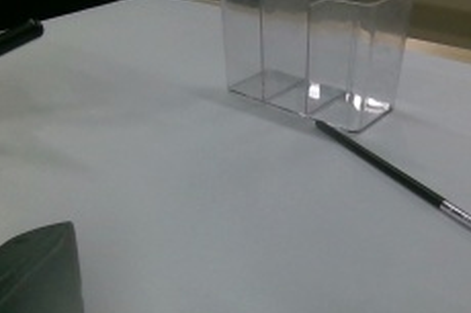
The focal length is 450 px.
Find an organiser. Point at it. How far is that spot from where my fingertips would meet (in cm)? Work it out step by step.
Where the fingertips would meet: at (288, 241), depth ≈ 11.2 cm
Organiser: at (316, 17), depth ≈ 27.7 cm
Ahead = object depth − fingertip depth = 27.7 − 11.2 = 16.5 cm
Right of the fingertips ≈ 3.1 cm
Down from the fingertips ≈ -12.8 cm
Distance = √(ahead² + right² + down²) = √(16.5² + 3.1² + (-12.8)²) = 21.1 cm
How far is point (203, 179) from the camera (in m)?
0.272
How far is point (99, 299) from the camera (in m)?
0.199
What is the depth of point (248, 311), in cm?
19.1
